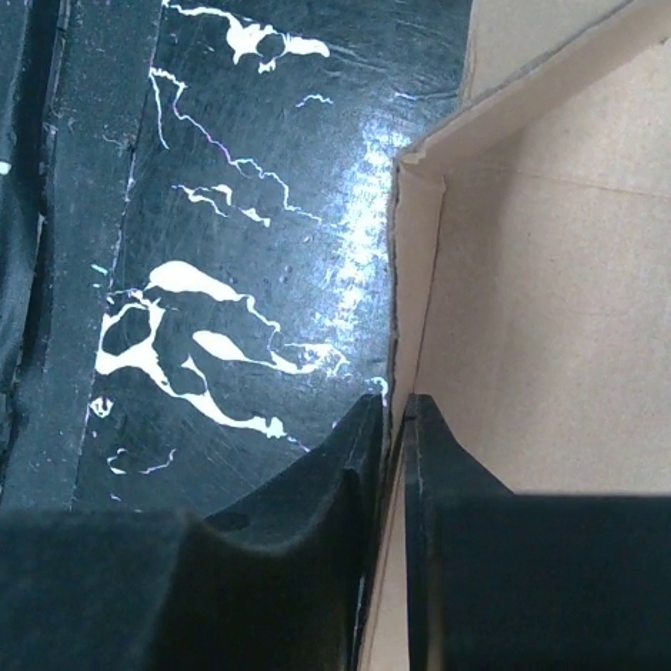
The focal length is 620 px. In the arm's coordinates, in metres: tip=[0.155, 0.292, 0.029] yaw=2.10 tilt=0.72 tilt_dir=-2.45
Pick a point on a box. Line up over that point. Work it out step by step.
Box: at (647, 350)
Where the gripper would land: (400, 393)
Error right in the picture ≈ 0.061 m
Error up in the picture ≈ 0.013 m
Picture right, in the arm's axes = (cos(yaw), sin(yaw)) = (cos(2.10), sin(2.10)) = (-0.505, 0.863)
Picture up, in the arm's axes = (-sin(yaw), cos(yaw)) = (-0.863, -0.505)
Move = error right * picture right + error up * picture up = 0.061 * (-0.505, 0.863) + 0.013 * (-0.863, -0.505) = (-0.042, 0.046) m
Goal = tip + move = (0.155, 0.292) + (-0.042, 0.046) = (0.113, 0.338) m
Length of the move = sqrt((-0.042)^2 + 0.046^2) = 0.062 m
Lined up already (within 0.02 m)? 0.062 >= 0.02, so no
